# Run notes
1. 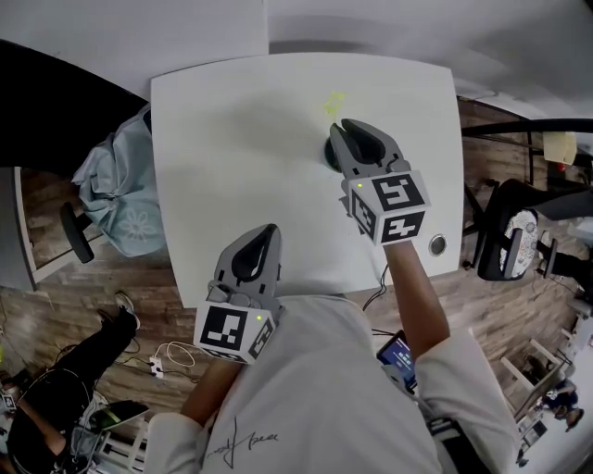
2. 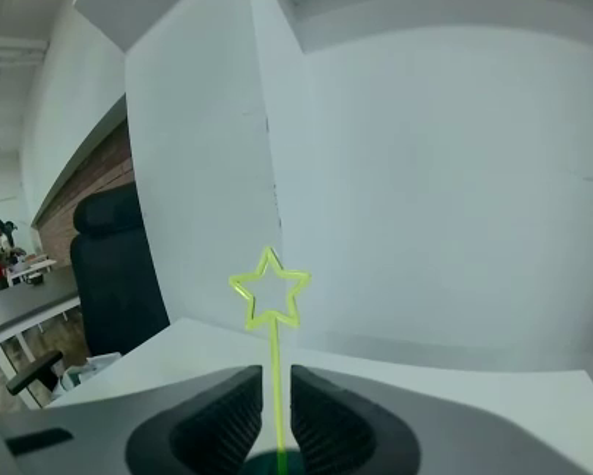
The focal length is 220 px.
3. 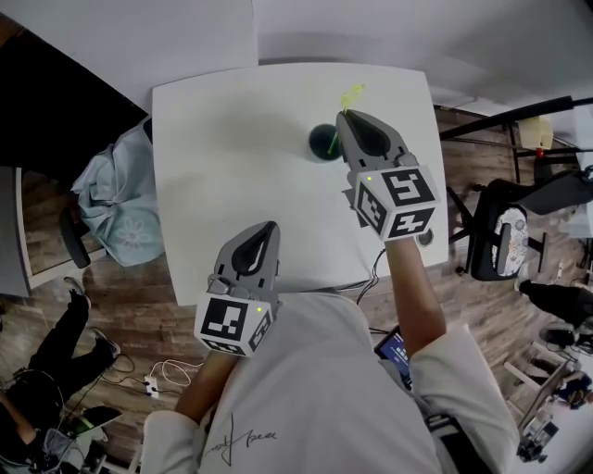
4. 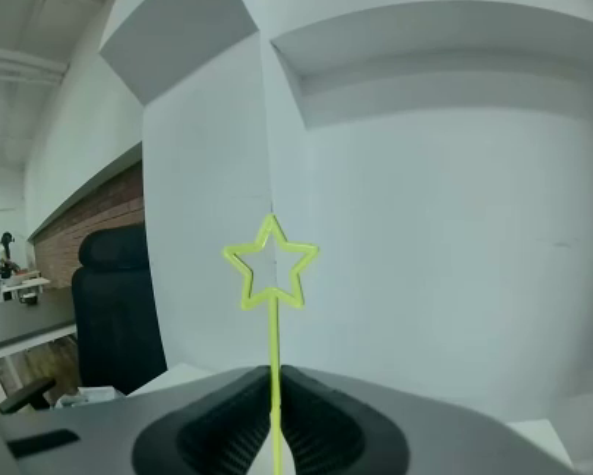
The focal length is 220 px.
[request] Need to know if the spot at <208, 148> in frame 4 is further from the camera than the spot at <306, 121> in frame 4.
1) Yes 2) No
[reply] 2
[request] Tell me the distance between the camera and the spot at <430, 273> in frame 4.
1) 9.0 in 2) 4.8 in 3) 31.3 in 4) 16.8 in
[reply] 4
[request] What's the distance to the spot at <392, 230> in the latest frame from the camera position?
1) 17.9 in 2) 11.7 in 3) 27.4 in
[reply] 1
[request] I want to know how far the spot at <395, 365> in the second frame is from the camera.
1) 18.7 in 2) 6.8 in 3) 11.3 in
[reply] 3
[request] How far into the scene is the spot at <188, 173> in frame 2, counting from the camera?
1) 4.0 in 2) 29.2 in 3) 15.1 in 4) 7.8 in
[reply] 3
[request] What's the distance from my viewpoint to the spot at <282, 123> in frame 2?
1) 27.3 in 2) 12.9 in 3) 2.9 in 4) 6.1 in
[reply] 2
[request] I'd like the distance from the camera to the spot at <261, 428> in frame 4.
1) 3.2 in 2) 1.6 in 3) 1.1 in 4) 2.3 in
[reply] 1
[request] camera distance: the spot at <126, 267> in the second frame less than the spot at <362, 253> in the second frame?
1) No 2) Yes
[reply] 1
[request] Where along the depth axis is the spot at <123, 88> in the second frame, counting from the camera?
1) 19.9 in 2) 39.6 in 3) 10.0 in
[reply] 1
